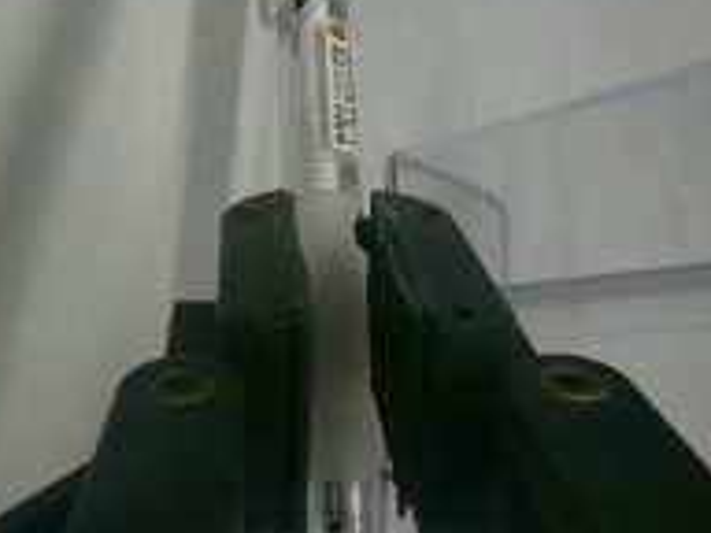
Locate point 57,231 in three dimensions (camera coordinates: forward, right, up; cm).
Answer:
(14.1, -5.4, 0.6)

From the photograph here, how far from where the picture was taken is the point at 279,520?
3.17 inches

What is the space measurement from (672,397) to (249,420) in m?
0.106

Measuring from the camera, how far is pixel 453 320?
75mm

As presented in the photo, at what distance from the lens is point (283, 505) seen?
0.080 metres

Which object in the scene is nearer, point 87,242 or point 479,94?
point 87,242

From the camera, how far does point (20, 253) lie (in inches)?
5.30

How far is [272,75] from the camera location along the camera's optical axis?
18.7cm

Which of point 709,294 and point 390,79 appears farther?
point 390,79

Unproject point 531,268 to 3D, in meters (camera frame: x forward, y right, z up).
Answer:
(0.183, 0.038, 0.000)

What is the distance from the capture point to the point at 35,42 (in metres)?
0.141

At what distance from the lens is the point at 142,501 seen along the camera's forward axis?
5.6 cm

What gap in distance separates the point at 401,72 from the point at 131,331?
11.6cm

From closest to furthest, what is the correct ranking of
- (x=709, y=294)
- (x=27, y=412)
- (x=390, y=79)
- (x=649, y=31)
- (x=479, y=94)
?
(x=27, y=412), (x=709, y=294), (x=390, y=79), (x=479, y=94), (x=649, y=31)

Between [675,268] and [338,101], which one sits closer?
[338,101]

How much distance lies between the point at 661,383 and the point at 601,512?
4.28 inches

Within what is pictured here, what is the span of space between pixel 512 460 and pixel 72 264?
0.099 metres

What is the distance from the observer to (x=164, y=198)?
160mm

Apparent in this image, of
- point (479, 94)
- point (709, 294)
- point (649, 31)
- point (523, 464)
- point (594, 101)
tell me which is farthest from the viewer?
point (649, 31)

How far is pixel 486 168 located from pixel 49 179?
0.106 metres

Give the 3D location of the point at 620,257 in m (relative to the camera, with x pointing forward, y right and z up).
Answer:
(0.170, 0.053, 0.002)

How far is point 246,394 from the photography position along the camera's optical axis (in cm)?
6.9
